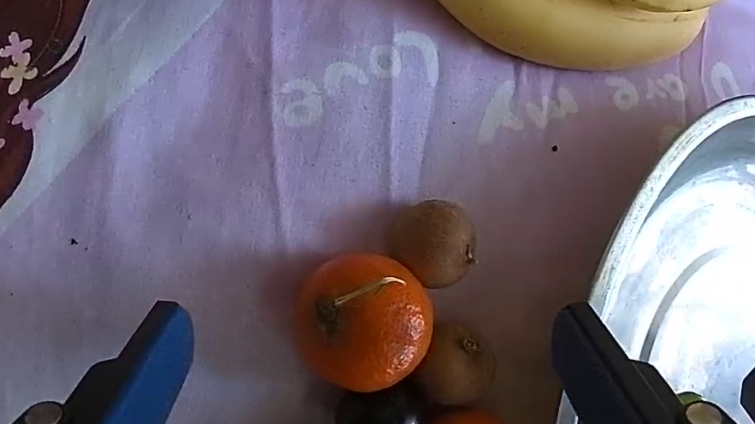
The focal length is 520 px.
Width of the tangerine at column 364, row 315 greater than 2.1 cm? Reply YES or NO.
YES.
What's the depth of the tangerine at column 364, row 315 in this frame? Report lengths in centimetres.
Around 12.6 cm.
